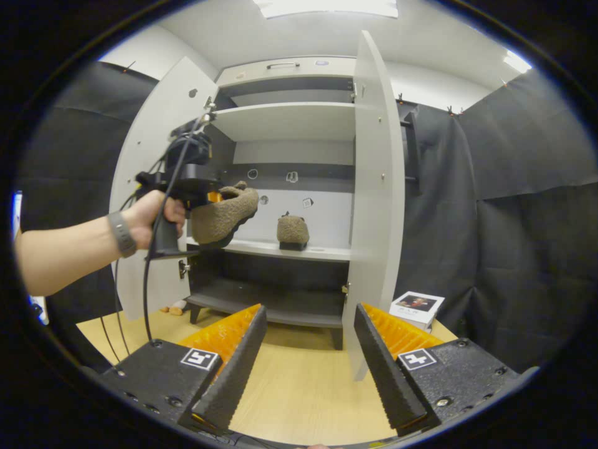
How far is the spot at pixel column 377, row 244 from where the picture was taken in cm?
22.3
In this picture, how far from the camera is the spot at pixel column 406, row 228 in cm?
89.8
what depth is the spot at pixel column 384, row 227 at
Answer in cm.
20.1
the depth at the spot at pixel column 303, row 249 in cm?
46.2
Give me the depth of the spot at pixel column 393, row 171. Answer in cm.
17.7
